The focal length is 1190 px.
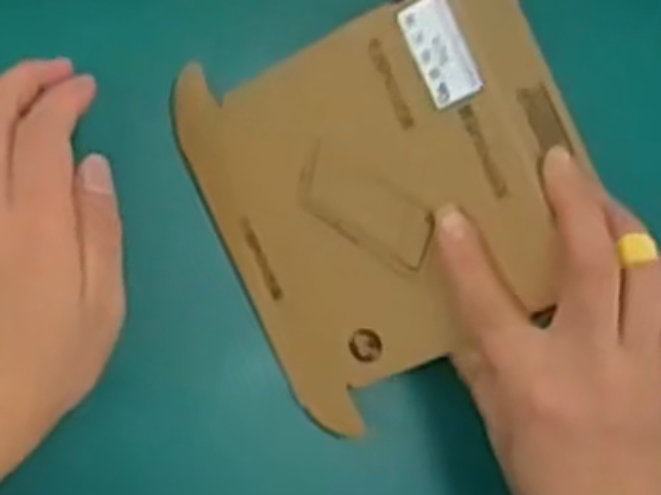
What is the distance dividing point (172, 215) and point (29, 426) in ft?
0.379

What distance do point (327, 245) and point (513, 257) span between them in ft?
0.251

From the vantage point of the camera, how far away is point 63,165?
0.430 m

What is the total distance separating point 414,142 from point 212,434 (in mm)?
146

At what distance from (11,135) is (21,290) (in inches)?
2.19

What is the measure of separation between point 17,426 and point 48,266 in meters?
0.058

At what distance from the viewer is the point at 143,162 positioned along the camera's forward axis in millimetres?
495

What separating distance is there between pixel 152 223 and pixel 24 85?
0.083m

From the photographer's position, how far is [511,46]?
1.606ft

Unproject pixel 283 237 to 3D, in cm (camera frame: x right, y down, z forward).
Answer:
(-1.9, -0.4, 49.0)

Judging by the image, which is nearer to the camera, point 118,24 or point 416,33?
point 416,33

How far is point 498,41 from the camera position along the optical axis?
18.86 inches

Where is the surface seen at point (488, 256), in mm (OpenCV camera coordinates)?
(60, 4, 456)

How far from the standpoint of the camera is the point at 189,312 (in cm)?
49.3

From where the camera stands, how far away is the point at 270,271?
494mm

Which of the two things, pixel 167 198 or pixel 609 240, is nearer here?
pixel 609 240

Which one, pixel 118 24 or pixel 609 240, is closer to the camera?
pixel 609 240

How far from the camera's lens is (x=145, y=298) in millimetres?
489

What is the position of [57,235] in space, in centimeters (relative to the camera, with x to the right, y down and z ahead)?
(-9.8, -0.4, 42.6)

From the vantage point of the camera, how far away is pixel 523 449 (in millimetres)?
442

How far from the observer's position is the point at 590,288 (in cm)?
43.7
